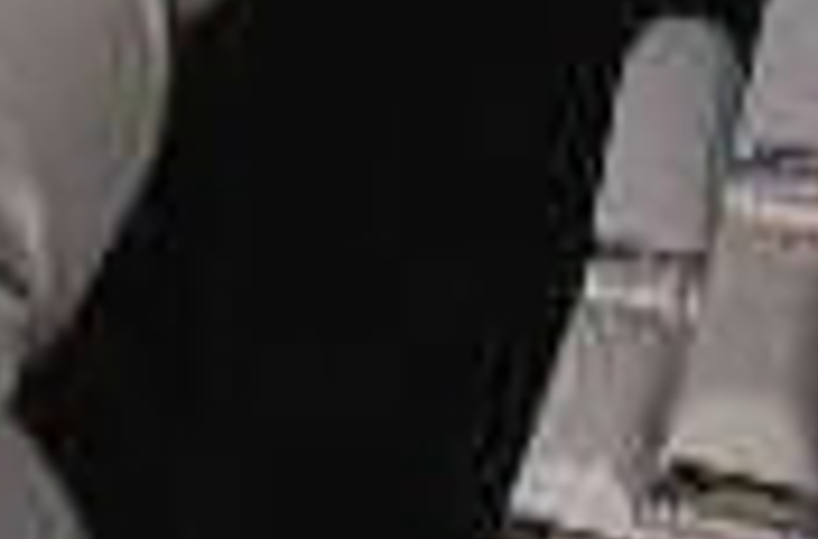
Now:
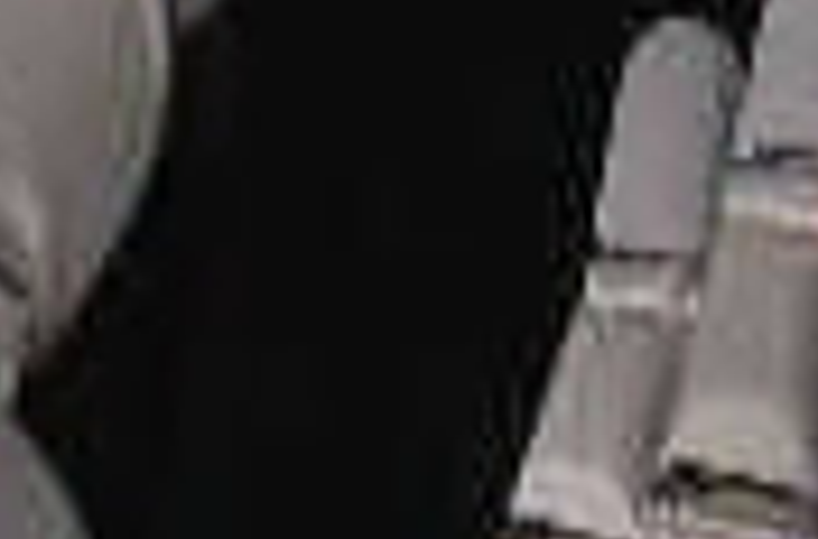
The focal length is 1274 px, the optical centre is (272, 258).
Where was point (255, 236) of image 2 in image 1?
[258, 228]
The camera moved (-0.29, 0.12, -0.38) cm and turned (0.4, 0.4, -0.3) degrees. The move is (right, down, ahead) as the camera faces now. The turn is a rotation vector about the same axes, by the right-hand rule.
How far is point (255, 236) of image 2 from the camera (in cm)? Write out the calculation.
Match in image 1: (258, 228)
Lens distortion: small
With the camera's turn undone = (258, 228) rotated by (-0.4, -0.4, 0.3) degrees = (249, 237)
Disparity in x = 249 - 255 = -6 px, too small to triangulate
Estimated depth ≈ 66.5 cm
